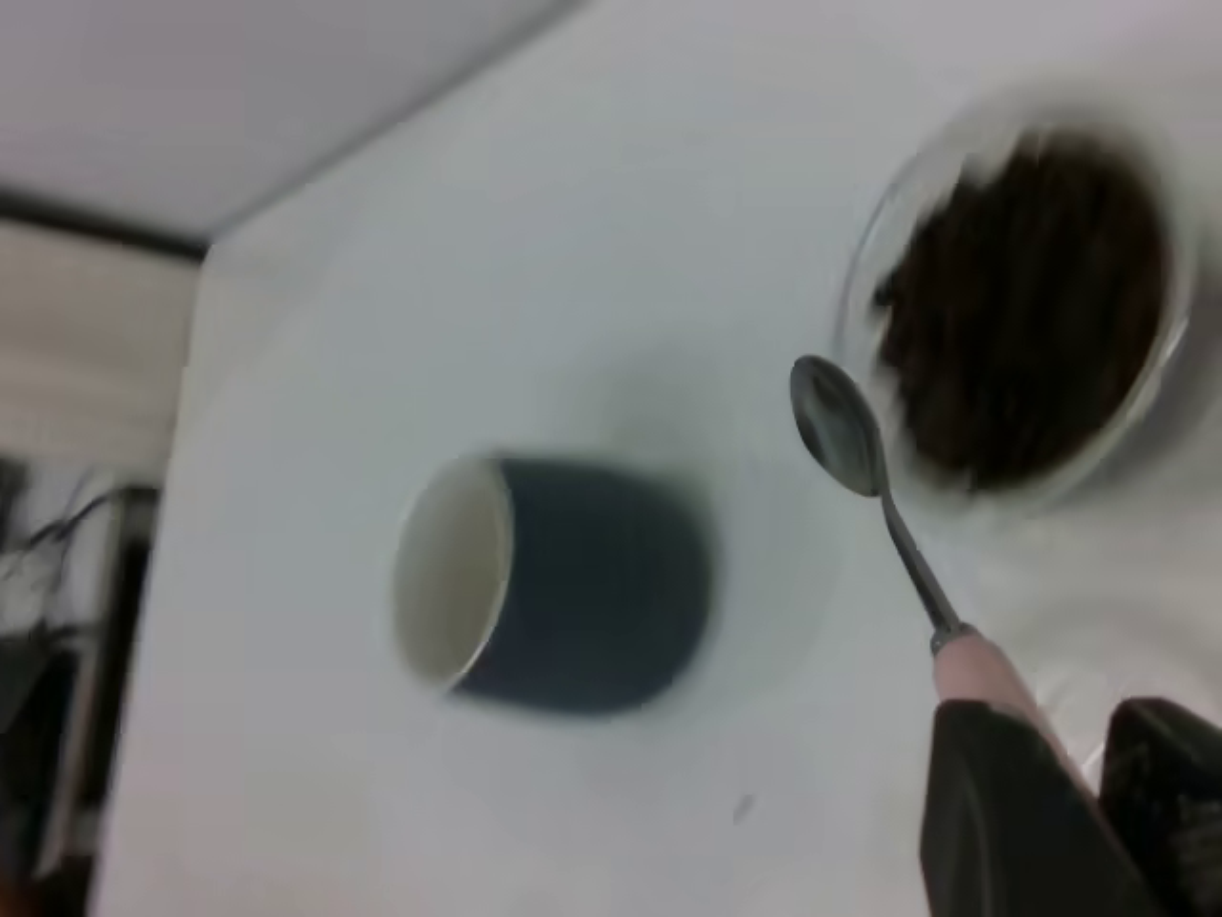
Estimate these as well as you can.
Quick check: width of the mug? Give it in inches. Answer: 4.4
